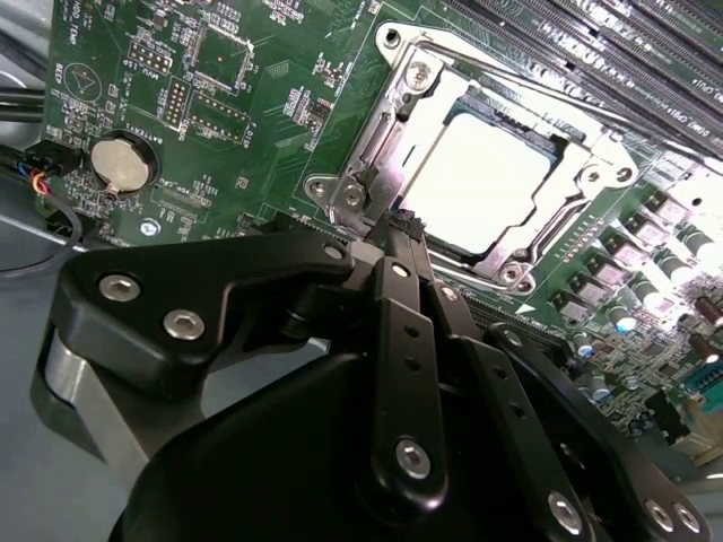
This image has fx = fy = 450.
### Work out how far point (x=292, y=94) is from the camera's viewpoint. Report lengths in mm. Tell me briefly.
Seen from the camera, point (x=292, y=94) lies at a depth of 147 millimeters.

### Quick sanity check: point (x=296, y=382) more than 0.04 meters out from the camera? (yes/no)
Yes.

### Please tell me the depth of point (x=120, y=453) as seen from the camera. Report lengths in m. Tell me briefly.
The estimated depth of point (x=120, y=453) from the camera is 0.066 meters.

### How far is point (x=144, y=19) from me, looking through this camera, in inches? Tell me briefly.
From the viewpoint of this photo, point (x=144, y=19) is 5.4 inches away.

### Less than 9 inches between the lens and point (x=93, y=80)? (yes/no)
Yes.

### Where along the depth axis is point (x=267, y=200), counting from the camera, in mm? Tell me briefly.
The distance between the lens and point (x=267, y=200) is 169 millimeters.

